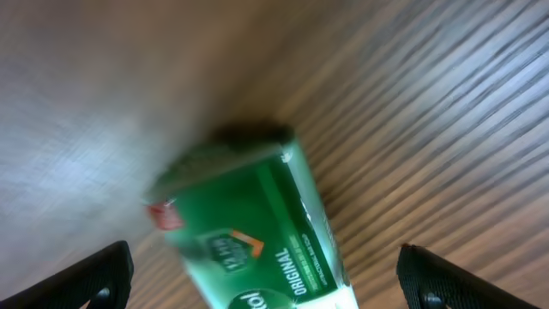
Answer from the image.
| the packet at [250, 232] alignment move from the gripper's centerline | 7 millimetres left, 9 millimetres up. |
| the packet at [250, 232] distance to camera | 92 millimetres. |
